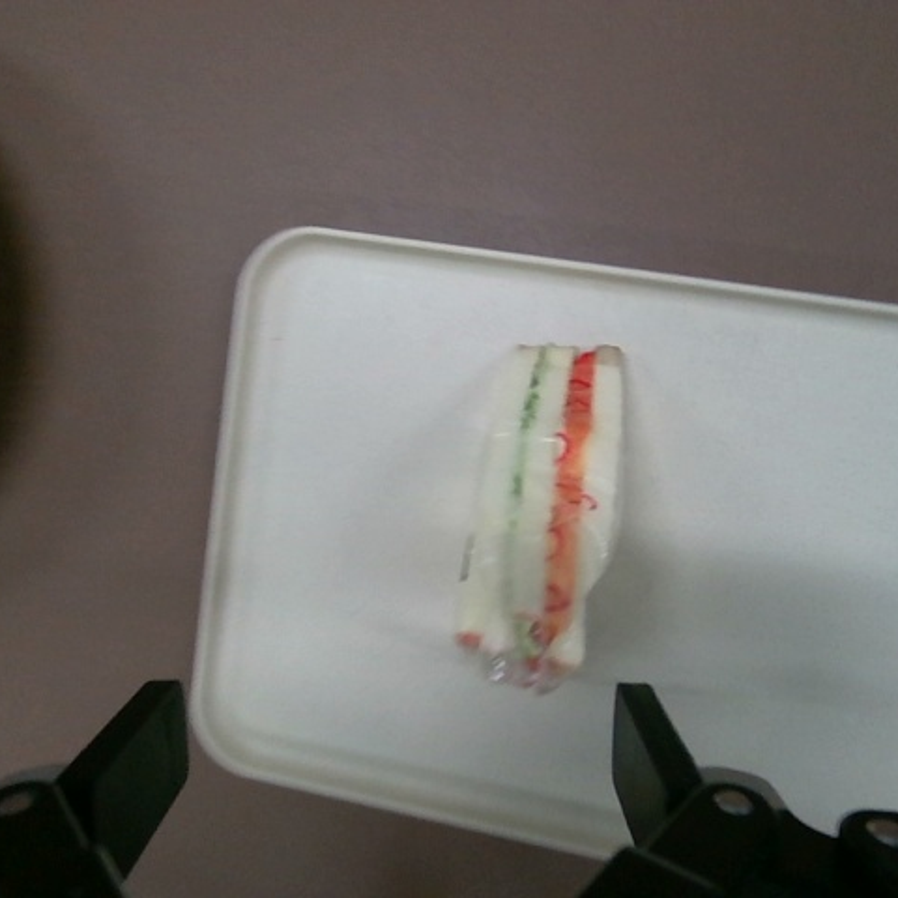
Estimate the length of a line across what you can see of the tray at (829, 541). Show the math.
True size ≈ 27.1 cm
Edge pixels: (598, 858), (675, 277)
Size in pixels = √((675 − 598)² + (858 − 277)²) = 586 px
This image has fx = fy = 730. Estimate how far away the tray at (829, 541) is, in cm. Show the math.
Distance = focal length × true size / size in pixels = 730 × 27.1 / 586 = 33.8 cm
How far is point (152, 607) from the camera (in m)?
0.369
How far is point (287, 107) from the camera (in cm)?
33.6
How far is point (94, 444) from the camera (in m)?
0.365
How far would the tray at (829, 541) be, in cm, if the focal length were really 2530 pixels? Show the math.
Distance = focal length × true size / size in pixels = 2530 × 27.1 / 586 = 117.0 cm
